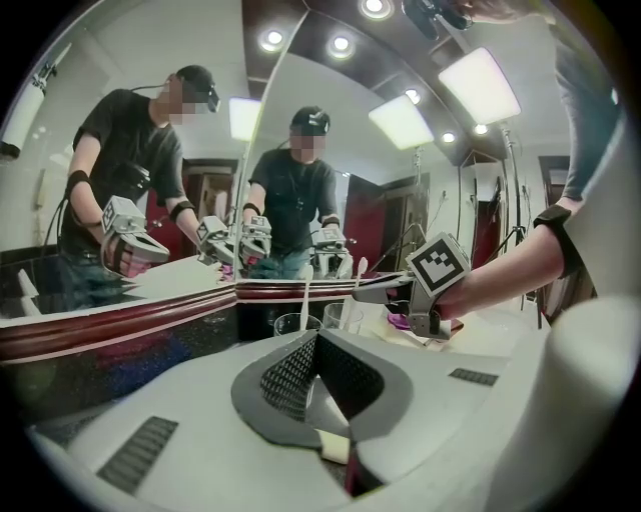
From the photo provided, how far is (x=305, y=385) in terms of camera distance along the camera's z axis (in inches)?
3.32

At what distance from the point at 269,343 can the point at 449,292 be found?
0.768ft

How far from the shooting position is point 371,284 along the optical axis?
26.0cm

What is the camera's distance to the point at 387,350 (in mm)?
71

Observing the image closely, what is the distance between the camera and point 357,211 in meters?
1.880

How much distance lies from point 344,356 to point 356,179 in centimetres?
210.5

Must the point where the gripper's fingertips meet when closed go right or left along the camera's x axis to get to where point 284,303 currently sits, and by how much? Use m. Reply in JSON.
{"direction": "left", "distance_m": 0.068}

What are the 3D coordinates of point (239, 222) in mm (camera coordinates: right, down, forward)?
(-132, -56, 245)

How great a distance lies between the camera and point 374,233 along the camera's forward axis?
2.056 metres

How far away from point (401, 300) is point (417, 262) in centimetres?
7.1

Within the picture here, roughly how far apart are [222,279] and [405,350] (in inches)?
10.19

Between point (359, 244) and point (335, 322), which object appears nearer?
point (335, 322)

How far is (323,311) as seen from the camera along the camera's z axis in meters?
0.322

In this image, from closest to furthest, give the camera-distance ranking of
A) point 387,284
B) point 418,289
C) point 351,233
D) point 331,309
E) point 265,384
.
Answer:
point 265,384
point 418,289
point 387,284
point 331,309
point 351,233

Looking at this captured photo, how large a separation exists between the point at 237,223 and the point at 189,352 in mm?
229

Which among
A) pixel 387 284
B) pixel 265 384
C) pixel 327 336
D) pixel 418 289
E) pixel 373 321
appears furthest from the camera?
pixel 373 321

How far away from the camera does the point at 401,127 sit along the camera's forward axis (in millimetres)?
728

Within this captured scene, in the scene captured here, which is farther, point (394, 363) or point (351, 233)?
point (351, 233)

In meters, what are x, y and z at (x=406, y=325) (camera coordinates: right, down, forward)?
(0.203, 0.160, 0.287)

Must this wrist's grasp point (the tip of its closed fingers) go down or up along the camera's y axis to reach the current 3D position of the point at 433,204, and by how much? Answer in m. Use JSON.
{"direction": "up", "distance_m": 0.594}

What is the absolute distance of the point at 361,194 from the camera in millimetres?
1879

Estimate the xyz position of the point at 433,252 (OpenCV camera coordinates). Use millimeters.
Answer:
(157, -2, 170)

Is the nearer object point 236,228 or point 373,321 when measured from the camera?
point 236,228

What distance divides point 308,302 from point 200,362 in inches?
10.31

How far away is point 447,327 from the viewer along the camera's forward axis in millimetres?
181

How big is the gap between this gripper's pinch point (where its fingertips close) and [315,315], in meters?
0.223

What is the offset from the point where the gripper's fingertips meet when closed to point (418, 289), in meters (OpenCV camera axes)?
(0.138, -0.003, 0.075)
